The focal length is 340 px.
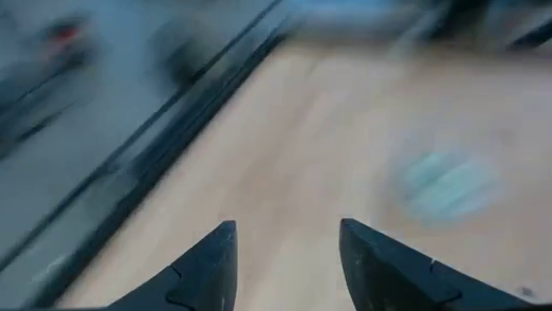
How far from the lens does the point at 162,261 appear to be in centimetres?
39.6

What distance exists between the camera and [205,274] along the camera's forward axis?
2.66 inches

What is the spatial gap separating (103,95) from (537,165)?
7.213 ft

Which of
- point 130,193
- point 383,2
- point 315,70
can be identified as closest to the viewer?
point 130,193

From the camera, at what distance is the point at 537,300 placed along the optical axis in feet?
1.067

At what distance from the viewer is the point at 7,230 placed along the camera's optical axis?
1453 millimetres

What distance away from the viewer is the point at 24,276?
3.957 ft

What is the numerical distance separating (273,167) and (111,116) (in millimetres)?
1758

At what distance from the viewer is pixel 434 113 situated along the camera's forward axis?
53.8 cm

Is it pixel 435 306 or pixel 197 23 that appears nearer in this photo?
pixel 435 306

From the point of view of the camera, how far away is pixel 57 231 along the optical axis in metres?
1.357

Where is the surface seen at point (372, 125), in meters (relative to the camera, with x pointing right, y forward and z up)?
(0.147, 0.536, 0.045)

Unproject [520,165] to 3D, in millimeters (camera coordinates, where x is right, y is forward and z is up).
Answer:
(306, 445, -13)

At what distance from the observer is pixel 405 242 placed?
1.257 ft

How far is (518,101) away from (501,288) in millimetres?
324

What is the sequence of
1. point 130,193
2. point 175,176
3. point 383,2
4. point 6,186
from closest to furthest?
point 130,193
point 175,176
point 383,2
point 6,186

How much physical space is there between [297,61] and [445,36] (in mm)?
294

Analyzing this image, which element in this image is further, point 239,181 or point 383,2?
point 383,2

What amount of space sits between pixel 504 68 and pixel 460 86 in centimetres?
9.2

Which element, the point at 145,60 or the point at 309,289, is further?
the point at 145,60

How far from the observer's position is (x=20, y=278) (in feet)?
3.935

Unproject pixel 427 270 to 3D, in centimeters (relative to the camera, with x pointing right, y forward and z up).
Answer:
(3.1, 7.1, -2.4)
